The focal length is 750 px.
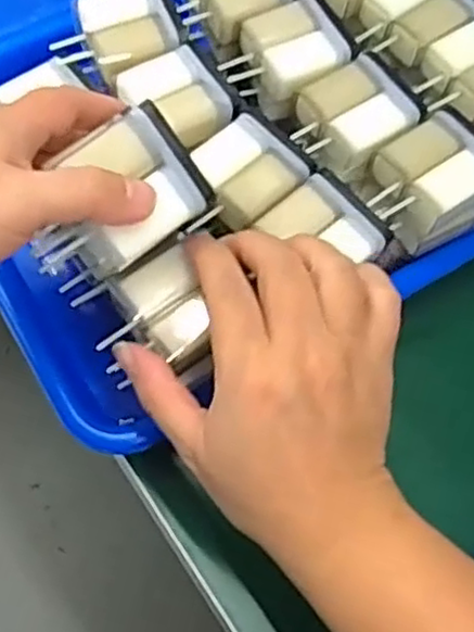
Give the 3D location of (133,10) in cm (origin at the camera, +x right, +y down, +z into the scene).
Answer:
(-5.5, -16.2, 39.4)

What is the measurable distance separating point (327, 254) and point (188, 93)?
0.425 feet

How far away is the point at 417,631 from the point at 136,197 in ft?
0.583

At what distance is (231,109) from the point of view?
1.227 feet

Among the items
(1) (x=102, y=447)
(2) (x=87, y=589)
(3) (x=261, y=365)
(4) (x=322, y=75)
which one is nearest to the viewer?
(3) (x=261, y=365)

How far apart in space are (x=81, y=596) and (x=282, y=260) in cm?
86.3

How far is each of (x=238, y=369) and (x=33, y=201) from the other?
3.73 inches

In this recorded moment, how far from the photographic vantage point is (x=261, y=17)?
1.314 ft

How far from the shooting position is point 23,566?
1.037 m

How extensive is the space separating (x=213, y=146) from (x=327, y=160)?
0.216 ft

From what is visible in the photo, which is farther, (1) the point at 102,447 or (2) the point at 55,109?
(1) the point at 102,447

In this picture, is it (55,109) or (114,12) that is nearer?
(55,109)

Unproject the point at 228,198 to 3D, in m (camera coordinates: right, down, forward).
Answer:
(-0.004, -0.055, 0.351)

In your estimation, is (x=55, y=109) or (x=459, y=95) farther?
(x=459, y=95)

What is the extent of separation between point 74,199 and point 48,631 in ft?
2.983

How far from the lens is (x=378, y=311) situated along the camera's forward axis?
0.976 ft

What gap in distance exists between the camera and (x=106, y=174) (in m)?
0.263

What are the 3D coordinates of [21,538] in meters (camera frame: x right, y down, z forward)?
(-0.312, 0.321, 1.050)

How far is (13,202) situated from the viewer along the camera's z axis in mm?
243

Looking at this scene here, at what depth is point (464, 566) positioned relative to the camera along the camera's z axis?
0.269 metres

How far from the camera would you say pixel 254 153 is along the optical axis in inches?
14.24

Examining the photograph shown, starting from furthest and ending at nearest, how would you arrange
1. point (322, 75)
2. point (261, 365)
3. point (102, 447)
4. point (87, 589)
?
1. point (87, 589)
2. point (322, 75)
3. point (102, 447)
4. point (261, 365)

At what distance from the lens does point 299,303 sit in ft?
0.923
